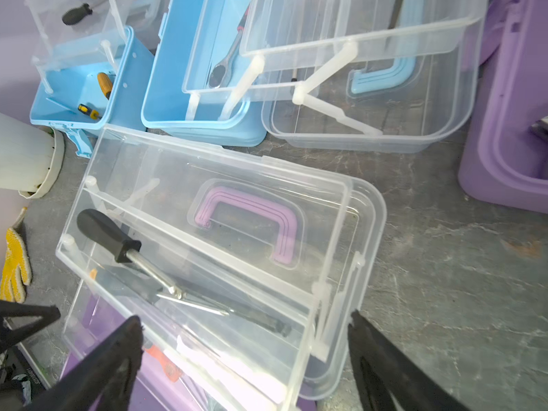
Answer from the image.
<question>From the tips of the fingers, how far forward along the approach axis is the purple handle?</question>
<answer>171 millimeters</answer>
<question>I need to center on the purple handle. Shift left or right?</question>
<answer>right</answer>
